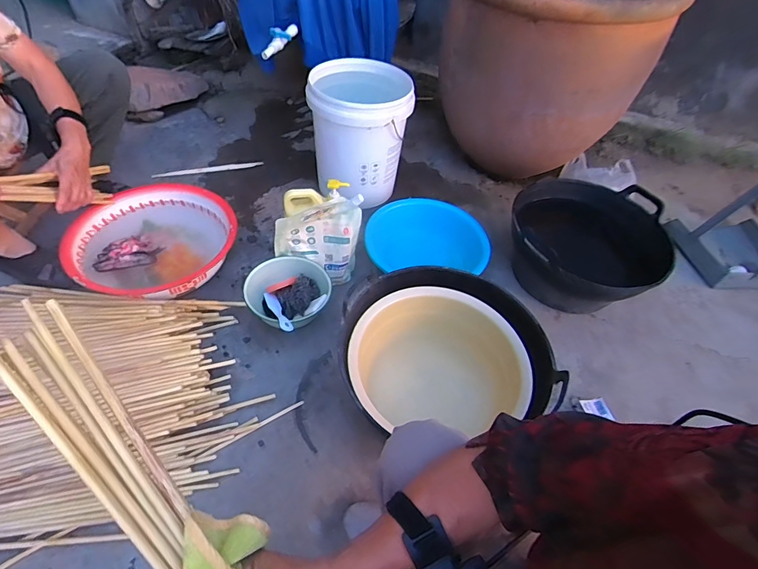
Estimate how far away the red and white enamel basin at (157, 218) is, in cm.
105.6
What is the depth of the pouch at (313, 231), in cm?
100.4
